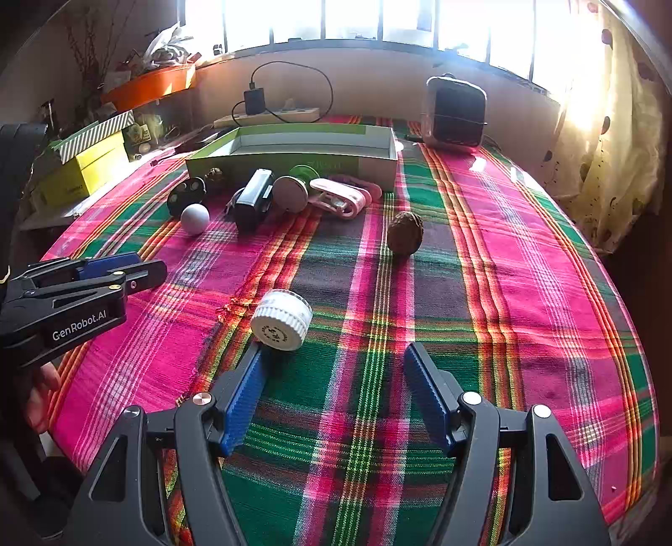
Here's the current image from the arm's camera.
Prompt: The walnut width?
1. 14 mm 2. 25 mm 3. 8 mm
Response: 2

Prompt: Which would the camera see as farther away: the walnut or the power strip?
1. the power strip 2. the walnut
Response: 1

